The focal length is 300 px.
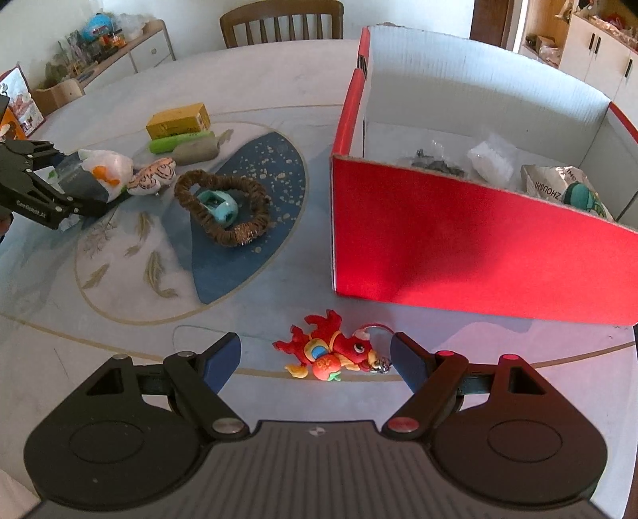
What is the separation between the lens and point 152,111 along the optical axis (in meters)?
0.358

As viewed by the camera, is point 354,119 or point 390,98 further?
point 390,98

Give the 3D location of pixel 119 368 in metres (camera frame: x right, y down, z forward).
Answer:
(-0.059, 0.031, 0.072)

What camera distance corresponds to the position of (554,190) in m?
0.182

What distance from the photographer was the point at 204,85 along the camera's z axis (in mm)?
380

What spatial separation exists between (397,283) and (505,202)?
7.9cm

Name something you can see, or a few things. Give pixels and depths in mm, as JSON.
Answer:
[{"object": "red dragon charm", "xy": [335, 353], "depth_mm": 157}, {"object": "red cardboard box", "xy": [478, 239], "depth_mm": 108}, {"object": "bag", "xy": [106, 168], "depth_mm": 226}]

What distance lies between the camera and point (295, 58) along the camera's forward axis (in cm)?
40.4

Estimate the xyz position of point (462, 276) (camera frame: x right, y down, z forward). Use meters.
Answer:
(0.072, 0.005, 0.135)

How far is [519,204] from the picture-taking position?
0.279ft

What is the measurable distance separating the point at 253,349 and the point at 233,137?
0.733 ft

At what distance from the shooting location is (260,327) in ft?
0.587

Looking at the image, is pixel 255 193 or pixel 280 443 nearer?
pixel 280 443

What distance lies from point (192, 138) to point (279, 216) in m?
0.145

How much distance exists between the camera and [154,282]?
0.660 ft

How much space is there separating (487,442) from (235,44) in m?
1.237

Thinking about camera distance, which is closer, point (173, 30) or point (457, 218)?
point (457, 218)

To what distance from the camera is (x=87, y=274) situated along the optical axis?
211mm
